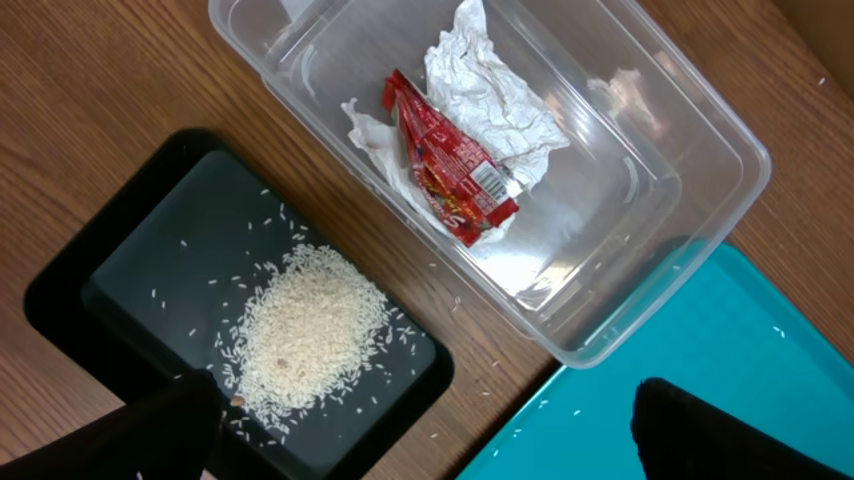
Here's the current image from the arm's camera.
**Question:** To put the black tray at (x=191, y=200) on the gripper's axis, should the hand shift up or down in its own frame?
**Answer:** Down

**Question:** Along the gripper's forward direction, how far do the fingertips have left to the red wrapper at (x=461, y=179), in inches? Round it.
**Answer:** 9 inches

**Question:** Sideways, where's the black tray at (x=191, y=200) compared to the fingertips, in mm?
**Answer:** 186 millimeters to the left

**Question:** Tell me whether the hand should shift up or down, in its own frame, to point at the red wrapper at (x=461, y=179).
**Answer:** Down

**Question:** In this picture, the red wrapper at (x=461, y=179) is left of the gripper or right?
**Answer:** Right

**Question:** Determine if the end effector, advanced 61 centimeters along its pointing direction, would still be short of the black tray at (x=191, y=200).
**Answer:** No

